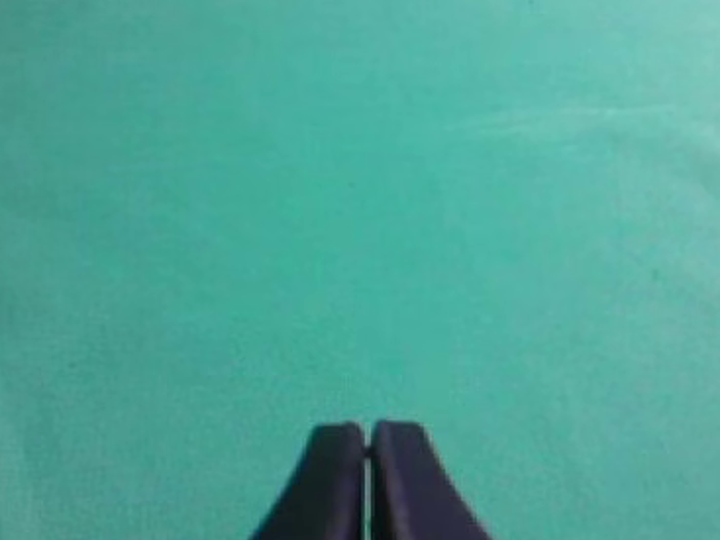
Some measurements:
Of the surface at (x=318, y=144) and the surface at (x=324, y=342), the more remote from the camera is the surface at (x=318, y=144).
A straight line from the surface at (x=611, y=311) to the surface at (x=324, y=342) would be 93 mm long.
The estimated depth of the surface at (x=577, y=342) from the camera is 305 mm.
The real-world distance between the surface at (x=318, y=144) and the surface at (x=465, y=132) is approximately 59 mm.
